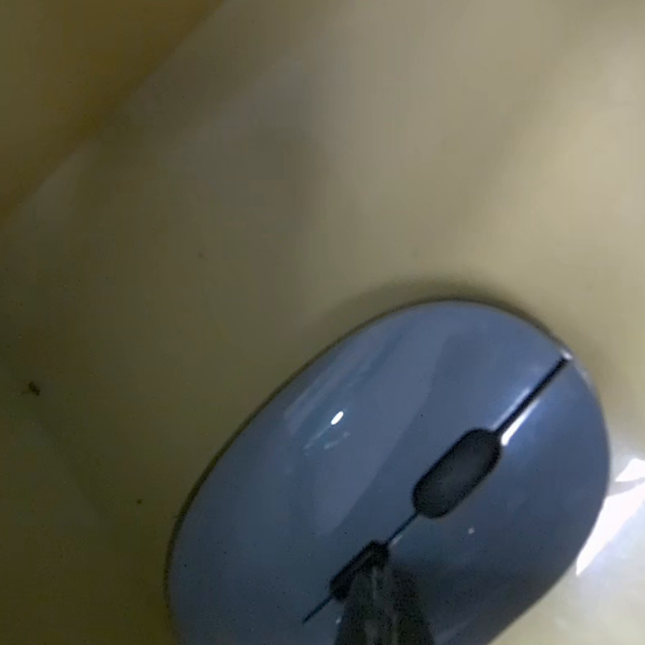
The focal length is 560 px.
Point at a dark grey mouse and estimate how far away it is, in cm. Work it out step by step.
Location: (428, 443)
Edge pixels: (276, 394), (494, 637)
Span in the image = √((494 − 276)² + (637 − 394)²) = 326 px
Actual span ≈ 6.6 cm
Distance = focal length × actual span ÷ span in the image = 560 × 6.6 ÷ 326 = 11.3 cm
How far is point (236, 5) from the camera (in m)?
0.12
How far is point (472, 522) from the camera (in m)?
0.11
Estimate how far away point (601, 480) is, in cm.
11.0
